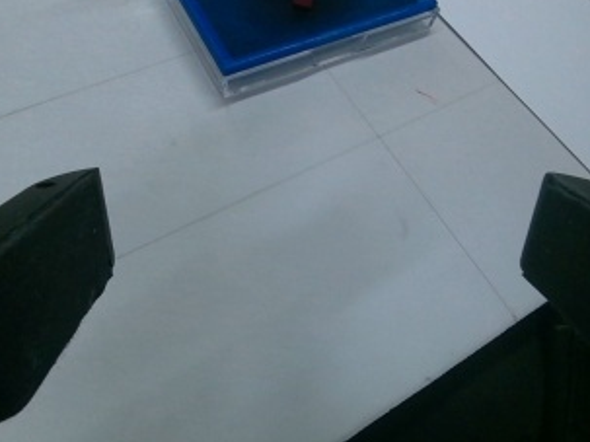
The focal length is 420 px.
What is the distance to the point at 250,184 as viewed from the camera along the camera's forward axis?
7.72 inches

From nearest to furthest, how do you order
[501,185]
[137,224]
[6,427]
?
[6,427] < [137,224] < [501,185]

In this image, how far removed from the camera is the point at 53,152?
0.629 feet

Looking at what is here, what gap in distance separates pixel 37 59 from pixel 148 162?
8.7 centimetres

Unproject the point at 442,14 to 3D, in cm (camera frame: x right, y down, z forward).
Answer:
(9.0, -12.6, 25.9)

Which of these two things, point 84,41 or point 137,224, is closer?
point 137,224

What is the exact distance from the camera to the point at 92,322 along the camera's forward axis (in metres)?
0.162

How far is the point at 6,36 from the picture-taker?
8.53 inches

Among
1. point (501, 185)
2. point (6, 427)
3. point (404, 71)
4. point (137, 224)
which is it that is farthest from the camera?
point (404, 71)

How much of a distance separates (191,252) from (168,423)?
6.7 centimetres

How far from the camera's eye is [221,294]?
0.173 meters

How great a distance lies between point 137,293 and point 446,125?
173 millimetres

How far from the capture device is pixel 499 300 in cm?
18.6

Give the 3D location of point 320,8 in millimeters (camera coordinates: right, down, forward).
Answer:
(14, -116, 230)

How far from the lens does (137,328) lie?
0.537 ft

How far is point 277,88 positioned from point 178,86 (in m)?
0.051

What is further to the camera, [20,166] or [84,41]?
[84,41]

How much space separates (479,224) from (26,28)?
0.835 feet

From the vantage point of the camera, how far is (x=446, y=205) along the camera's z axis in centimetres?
20.3

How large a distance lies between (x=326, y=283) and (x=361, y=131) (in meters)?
0.083

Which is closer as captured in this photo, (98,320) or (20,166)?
(98,320)

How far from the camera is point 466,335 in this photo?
17.8 centimetres

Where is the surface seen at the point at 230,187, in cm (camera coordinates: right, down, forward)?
(-3.0, -1.5, 19.4)
